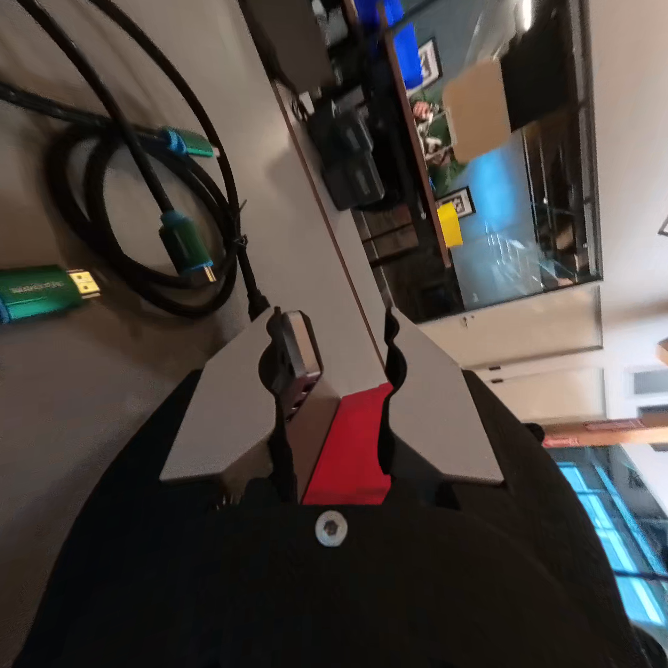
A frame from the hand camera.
Using depth, how far is point [386, 442] from point [621, 49]?
a. 4.29 meters
b. 2.23 meters
a
Estimate the distance that separates point [558, 288] and point [471, 89].
a. 13.71 meters
b. 5.18 meters
c. 8.43 meters
d. 3.19 meters
d
What distance separates point [558, 288] from the camera?
a. 6.86 meters
b. 13.43 meters
c. 3.50 meters
c
which one is more distant point [504, 322] or point [621, 49]
a. point [504, 322]
b. point [621, 49]
a
